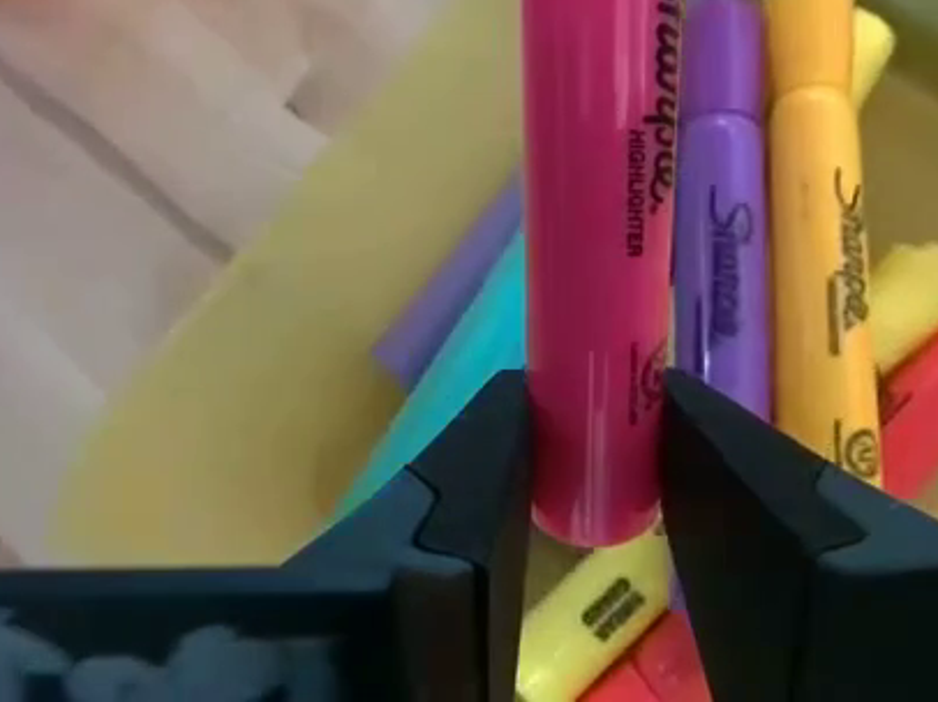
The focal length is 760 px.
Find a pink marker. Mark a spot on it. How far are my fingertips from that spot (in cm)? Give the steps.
Where the fingertips would meet: at (607, 409), depth ≈ 10.9 cm
Pink marker: at (597, 174), depth ≈ 8.4 cm
Forward = object depth − fingertip depth = 8.4 − 10.9 = -2.5 cm
Right of the fingertips ≈ -0.4 cm
Down from the fingertips ≈ -3.0 cm
Distance = √(forward² + right² + down²) = √((-2.5)² + (-0.4)² + (-3.0)²) = 3.9 cm
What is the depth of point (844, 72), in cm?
14.7
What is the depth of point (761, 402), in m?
0.135
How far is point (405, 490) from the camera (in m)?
0.070
